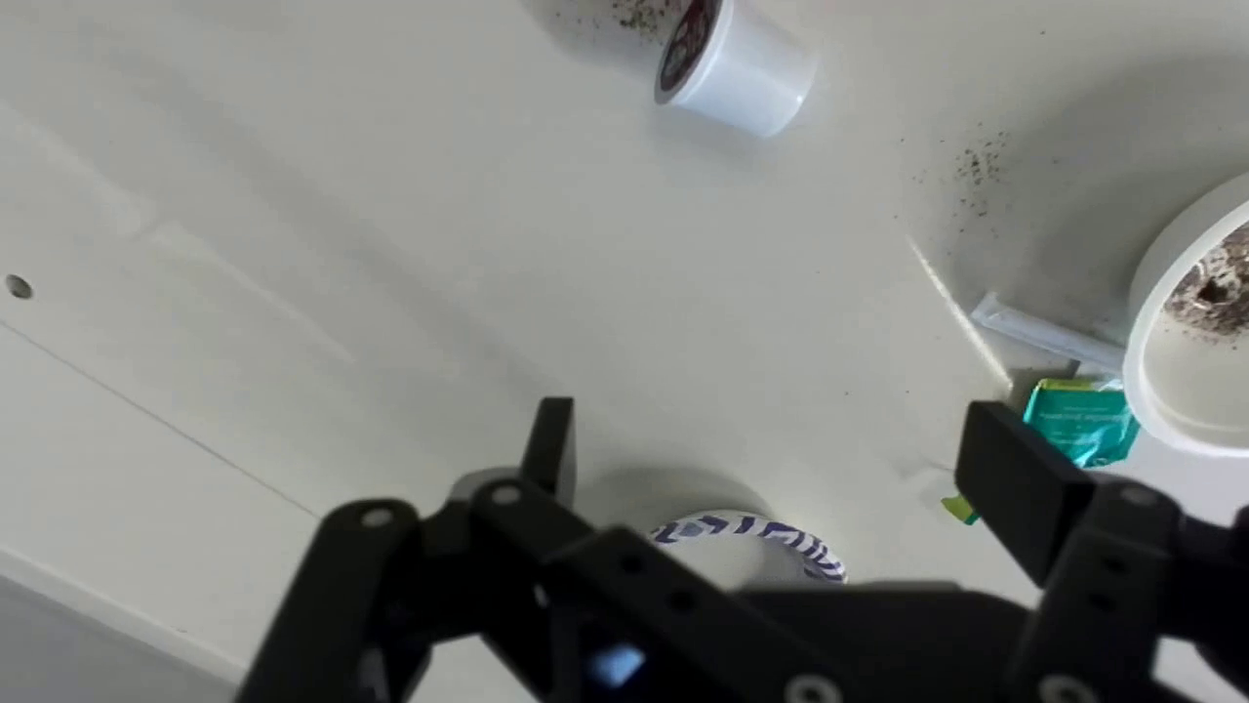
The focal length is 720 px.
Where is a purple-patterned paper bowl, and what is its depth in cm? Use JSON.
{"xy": [742, 524], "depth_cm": 40.6}
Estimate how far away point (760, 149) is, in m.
0.315
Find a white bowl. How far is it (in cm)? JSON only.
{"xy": [1150, 303], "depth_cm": 29.4}
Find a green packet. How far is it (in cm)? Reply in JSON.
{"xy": [1078, 419], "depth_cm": 38.8}
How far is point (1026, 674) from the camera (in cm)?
7.2
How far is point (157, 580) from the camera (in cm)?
52.3
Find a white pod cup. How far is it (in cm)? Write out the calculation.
Pixel: (752, 84)
Edge pixels: (671, 41), (810, 87)
Size in pixels = √((810 − 671)² + (87 − 41)²) = 146 px
True size ≈ 5.7 cm
Distance = focal length × true size / size in pixels = 720 × 5.7 / 146 = 28.1 cm
